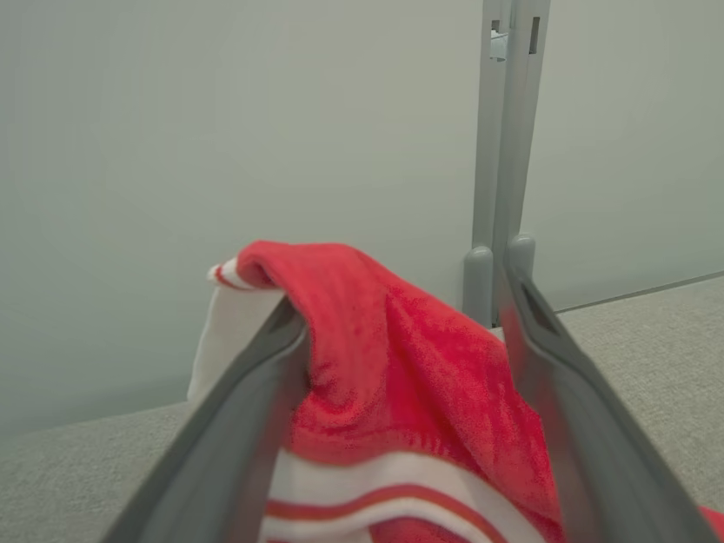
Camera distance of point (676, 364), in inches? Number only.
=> 8.7
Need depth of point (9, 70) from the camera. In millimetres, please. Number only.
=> 345
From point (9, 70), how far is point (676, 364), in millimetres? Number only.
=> 521
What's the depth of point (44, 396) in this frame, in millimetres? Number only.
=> 528
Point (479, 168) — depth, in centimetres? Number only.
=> 46.9
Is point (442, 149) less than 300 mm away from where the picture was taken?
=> No
